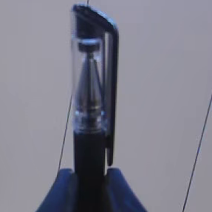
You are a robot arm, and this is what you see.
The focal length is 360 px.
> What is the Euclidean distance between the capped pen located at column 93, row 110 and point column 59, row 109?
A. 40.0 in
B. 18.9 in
A
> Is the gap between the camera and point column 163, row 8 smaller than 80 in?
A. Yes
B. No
A
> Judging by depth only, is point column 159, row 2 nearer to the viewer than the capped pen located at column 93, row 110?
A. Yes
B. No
B
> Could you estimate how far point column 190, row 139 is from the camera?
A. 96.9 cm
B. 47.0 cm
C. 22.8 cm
A
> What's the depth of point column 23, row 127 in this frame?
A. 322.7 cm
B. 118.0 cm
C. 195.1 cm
B
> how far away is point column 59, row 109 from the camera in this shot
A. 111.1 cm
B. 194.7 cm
A
